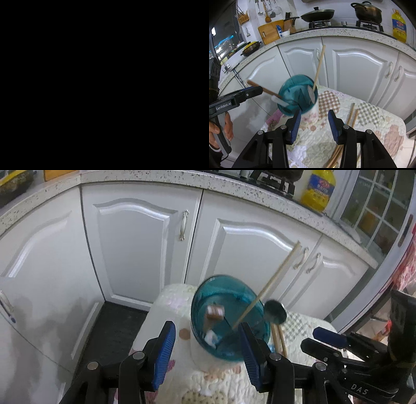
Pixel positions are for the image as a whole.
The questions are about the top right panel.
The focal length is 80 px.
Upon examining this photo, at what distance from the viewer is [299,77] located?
24.1 cm

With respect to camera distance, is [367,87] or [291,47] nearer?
[367,87]

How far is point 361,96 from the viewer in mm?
523

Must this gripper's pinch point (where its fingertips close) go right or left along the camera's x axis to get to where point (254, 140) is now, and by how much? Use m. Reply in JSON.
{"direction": "left", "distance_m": 0.054}

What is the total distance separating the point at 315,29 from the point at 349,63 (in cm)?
27.8

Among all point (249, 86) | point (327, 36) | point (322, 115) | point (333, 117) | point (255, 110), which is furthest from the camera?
point (255, 110)

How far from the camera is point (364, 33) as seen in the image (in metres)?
0.22

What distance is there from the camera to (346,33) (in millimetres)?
269

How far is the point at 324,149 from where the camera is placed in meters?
0.20

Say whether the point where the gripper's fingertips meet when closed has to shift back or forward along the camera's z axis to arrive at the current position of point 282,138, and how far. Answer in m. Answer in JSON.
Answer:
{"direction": "back", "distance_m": 0.070}

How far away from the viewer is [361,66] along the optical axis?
0.38 metres

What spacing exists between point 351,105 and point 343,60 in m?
0.27

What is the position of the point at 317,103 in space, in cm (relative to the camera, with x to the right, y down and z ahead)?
(1.1, 3.0, 20.5)

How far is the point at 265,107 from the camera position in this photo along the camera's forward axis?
0.67 metres

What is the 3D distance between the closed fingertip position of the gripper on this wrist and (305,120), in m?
0.09

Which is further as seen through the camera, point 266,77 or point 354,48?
point 266,77

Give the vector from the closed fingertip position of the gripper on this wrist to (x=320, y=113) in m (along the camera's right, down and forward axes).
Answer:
(0.024, 0.045, 0.163)

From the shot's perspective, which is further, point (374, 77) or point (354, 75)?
point (354, 75)

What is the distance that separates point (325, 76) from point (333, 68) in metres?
0.11

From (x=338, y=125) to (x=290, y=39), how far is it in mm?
585

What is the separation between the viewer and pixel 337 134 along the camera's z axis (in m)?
0.07

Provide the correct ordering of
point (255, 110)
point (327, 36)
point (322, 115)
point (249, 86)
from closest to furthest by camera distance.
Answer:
point (322, 115) → point (327, 36) → point (249, 86) → point (255, 110)

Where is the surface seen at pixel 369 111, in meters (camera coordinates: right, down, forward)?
(0.213, 0.076, 0.242)

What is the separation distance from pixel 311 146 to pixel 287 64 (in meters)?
0.73

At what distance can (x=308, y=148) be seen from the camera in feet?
0.68

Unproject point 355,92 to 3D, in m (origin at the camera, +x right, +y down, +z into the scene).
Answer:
(0.306, 0.001, 0.529)

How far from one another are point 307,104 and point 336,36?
0.36 metres
